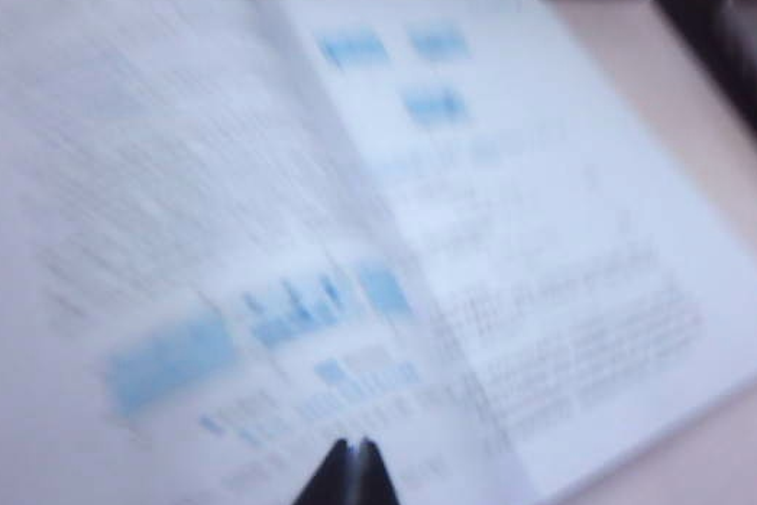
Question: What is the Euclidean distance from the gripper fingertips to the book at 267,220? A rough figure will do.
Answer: 5 inches

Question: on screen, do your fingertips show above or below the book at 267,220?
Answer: below

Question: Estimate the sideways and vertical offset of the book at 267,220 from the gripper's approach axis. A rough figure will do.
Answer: 2 inches to the left / 1 inch down

